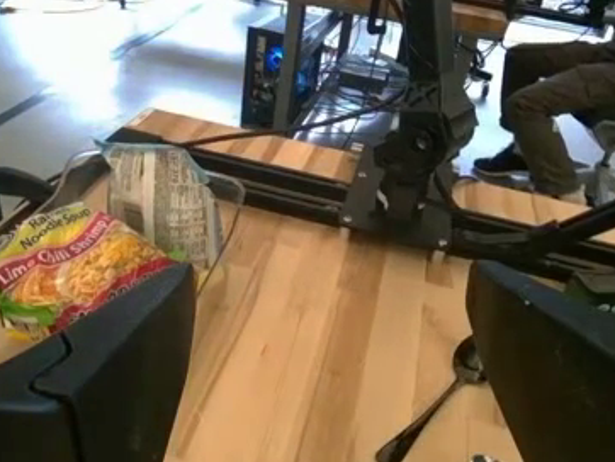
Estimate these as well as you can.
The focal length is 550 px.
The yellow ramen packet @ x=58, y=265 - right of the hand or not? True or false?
false
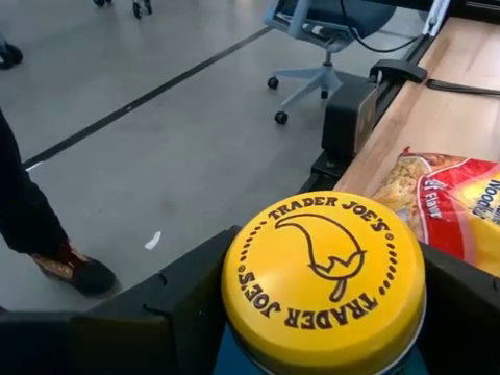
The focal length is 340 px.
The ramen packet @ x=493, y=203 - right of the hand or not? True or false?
true
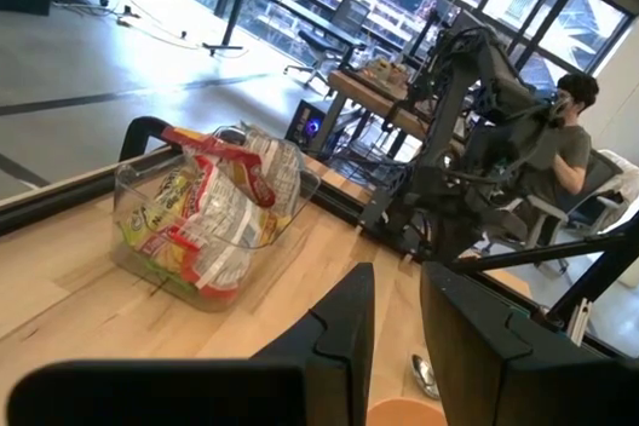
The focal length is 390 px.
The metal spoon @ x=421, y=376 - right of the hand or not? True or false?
true
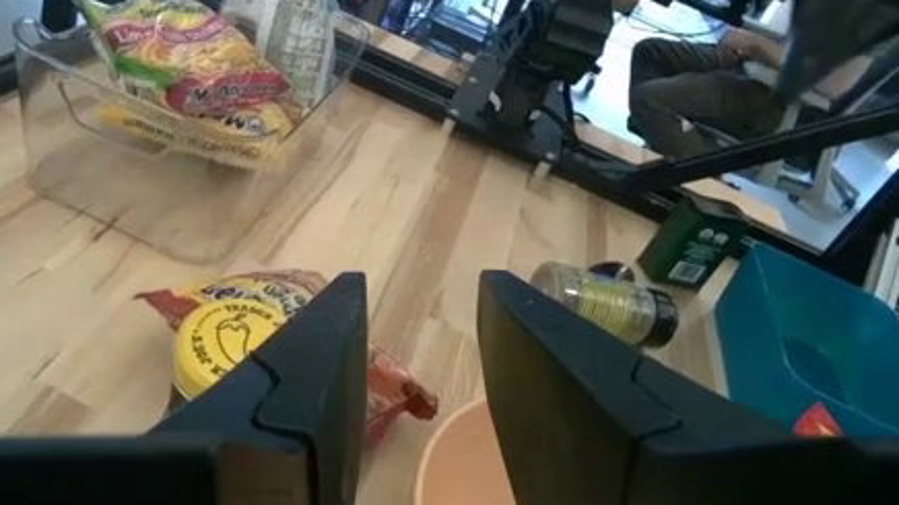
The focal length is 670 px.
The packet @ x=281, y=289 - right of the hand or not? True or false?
false
